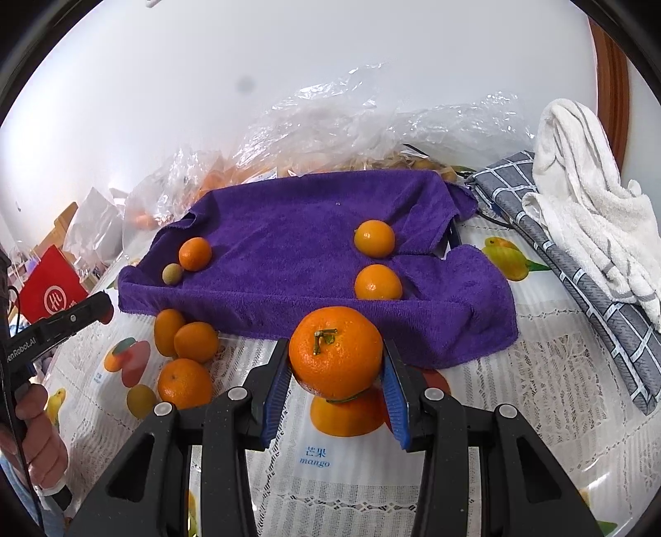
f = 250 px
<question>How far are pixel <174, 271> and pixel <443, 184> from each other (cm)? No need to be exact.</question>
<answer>roughly 30 centimeters</answer>
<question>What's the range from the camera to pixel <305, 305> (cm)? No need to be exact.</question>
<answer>Estimated at 15 centimeters.</answer>
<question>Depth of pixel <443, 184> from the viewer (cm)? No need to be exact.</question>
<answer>Roughly 24 centimeters.</answer>
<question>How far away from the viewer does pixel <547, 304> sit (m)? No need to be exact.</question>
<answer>About 0.15 meters.</answer>
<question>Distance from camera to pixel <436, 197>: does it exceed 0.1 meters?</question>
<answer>yes</answer>
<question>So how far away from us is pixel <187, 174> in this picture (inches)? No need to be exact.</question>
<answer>It's about 14 inches away.</answer>
